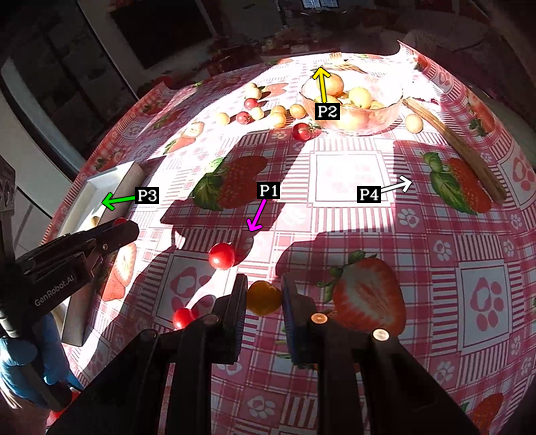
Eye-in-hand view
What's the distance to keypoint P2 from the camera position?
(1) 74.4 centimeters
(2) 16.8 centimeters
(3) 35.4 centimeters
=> (3) 35.4 centimeters
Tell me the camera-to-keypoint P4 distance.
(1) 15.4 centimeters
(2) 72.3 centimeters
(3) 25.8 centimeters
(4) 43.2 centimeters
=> (1) 15.4 centimeters
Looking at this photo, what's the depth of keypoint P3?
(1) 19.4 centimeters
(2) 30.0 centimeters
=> (2) 30.0 centimeters
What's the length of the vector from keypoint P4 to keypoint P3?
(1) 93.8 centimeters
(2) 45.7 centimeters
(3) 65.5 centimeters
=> (2) 45.7 centimeters
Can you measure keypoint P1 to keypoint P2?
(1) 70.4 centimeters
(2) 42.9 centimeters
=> (2) 42.9 centimeters
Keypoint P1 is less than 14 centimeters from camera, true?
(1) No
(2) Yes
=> (1) No
